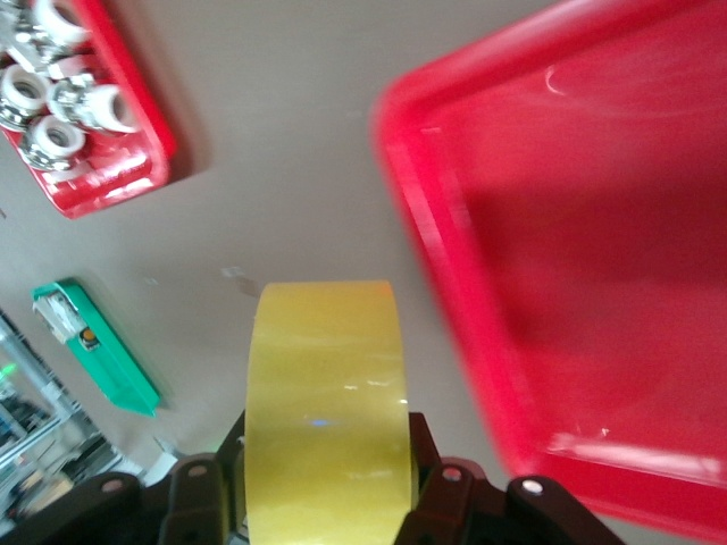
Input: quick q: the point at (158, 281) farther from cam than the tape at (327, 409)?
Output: Yes
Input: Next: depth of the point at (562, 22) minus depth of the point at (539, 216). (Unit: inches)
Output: Around -2.8 inches
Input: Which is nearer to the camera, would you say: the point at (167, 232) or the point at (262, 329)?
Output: The point at (262, 329)
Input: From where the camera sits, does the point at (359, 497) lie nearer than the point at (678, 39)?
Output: Yes
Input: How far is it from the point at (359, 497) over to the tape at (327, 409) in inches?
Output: Around 1.1 inches
